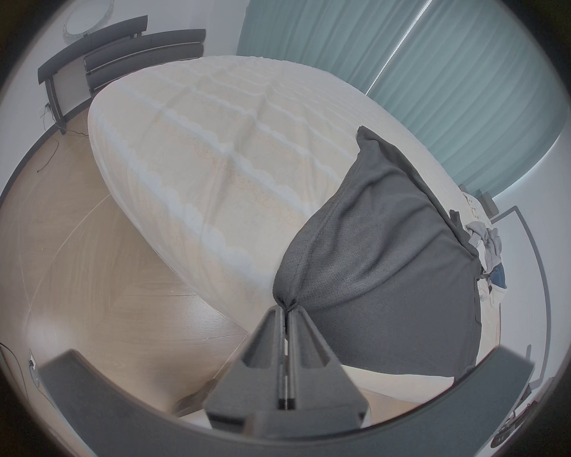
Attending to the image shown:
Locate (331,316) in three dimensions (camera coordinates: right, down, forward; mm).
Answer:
(39, 76, 119)

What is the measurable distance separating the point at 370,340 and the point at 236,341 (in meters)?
0.44

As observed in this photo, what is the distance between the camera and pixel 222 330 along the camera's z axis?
40.5 cm

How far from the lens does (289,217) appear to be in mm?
136

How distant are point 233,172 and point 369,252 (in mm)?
155

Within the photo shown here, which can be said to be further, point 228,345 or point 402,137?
point 402,137

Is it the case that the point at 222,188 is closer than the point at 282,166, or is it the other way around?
the point at 222,188

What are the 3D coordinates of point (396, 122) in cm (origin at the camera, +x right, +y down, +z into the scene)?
(68.3, -65.0, 70.4)

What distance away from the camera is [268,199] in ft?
0.45

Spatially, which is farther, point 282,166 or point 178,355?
point 178,355

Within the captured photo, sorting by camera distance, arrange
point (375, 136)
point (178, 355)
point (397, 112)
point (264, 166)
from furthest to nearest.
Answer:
point (397, 112) → point (178, 355) → point (375, 136) → point (264, 166)

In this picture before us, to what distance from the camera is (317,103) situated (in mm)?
300

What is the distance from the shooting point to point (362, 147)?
24.9 centimetres

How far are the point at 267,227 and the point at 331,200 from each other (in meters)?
0.08

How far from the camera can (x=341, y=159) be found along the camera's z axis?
211mm

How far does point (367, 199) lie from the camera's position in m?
0.18

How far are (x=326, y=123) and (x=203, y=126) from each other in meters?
0.22

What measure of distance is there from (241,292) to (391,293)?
158 mm

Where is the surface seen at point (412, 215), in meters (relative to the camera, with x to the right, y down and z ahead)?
(0.204, -0.021, 0.205)

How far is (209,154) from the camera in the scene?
135 mm

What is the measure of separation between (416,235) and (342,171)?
0.14m

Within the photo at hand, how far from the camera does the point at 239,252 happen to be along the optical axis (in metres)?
0.11

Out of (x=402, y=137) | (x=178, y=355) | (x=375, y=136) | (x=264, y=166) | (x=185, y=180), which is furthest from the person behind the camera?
(x=402, y=137)
